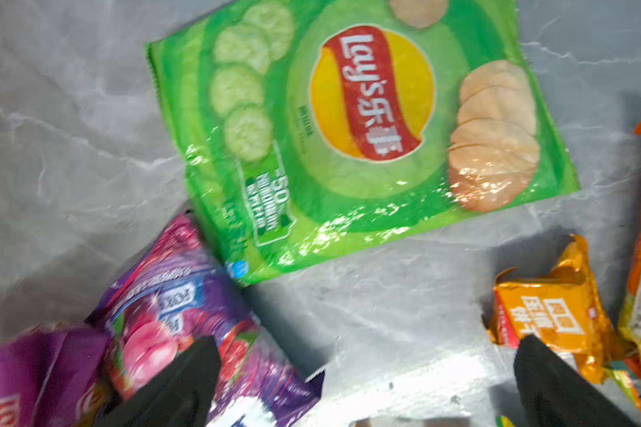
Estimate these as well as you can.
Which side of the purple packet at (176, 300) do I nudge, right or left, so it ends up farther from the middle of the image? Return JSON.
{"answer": "right"}
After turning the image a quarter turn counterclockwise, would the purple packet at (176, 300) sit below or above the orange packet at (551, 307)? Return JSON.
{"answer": "below"}
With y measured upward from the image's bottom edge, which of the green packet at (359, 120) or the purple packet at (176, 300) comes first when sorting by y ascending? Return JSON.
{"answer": "the purple packet"}
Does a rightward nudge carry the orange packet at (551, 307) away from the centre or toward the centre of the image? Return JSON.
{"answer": "away from the centre"}
